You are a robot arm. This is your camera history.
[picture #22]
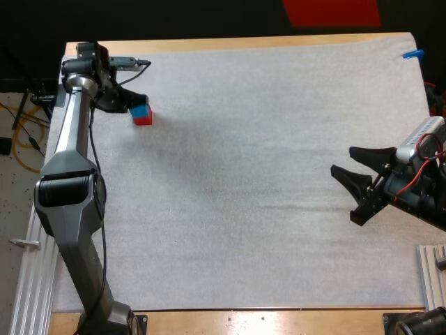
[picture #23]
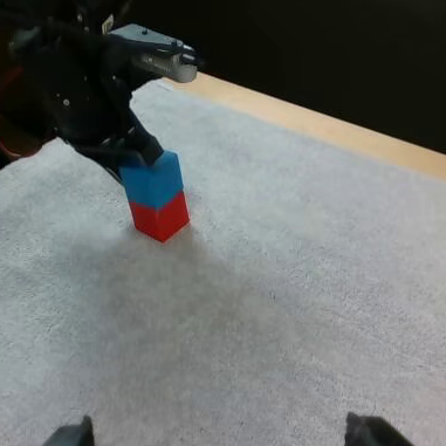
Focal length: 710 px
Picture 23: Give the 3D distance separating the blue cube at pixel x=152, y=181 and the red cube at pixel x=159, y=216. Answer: 4.0 cm.
